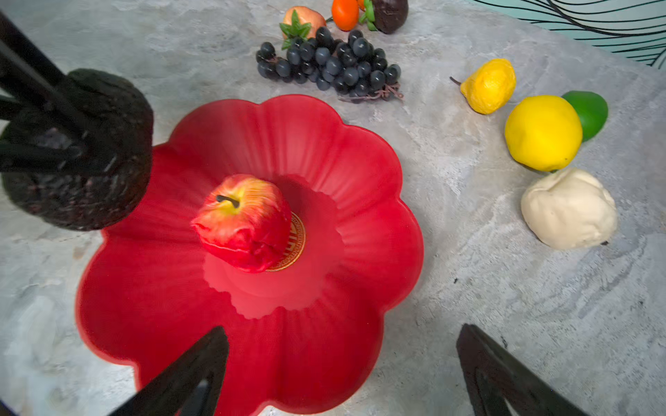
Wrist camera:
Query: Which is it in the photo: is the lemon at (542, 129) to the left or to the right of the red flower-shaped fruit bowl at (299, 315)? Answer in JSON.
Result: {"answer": "right"}
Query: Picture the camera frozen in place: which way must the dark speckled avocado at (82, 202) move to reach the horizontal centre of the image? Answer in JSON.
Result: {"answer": "right"}
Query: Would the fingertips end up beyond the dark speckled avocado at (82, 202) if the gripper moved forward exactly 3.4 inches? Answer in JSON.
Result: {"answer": true}
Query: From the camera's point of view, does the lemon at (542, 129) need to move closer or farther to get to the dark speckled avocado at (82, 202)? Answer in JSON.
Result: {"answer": "closer"}
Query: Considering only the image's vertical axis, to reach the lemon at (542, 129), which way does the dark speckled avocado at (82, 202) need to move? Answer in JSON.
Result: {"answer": "up"}
